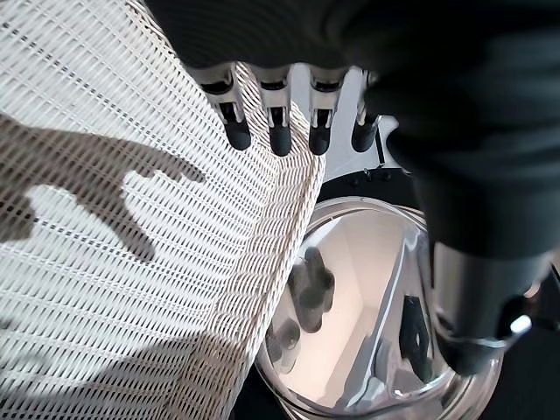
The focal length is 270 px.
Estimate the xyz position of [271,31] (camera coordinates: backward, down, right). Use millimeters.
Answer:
(-64, -46, -4)

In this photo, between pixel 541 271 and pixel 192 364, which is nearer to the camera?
pixel 541 271

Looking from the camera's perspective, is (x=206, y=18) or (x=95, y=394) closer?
(x=206, y=18)

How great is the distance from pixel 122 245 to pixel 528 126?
10.44 inches

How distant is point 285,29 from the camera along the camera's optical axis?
63mm

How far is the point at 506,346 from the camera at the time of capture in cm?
7.5

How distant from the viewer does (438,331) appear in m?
0.082

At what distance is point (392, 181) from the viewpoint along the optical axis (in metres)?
0.401

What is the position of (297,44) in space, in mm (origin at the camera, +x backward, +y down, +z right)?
(-66, -44, 2)

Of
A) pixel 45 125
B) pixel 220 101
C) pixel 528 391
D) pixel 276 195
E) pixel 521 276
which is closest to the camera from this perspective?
pixel 521 276

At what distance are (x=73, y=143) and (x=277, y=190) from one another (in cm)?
21.5

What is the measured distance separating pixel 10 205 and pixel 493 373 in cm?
41.2

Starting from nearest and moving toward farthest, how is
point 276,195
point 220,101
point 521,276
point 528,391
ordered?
1. point 521,276
2. point 220,101
3. point 528,391
4. point 276,195

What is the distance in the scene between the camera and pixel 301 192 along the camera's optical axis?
34.5cm

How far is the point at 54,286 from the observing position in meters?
0.201

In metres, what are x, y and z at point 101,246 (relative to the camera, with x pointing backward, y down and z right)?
(-0.223, 0.017, -0.153)

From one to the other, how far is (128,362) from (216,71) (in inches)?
10.23

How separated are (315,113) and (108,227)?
0.635 ft

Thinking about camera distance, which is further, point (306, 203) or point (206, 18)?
point (306, 203)

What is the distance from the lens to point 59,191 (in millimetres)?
200

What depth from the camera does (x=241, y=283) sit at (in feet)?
1.033

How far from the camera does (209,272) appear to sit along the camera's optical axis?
301 millimetres

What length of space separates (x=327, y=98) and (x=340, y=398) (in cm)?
28.8
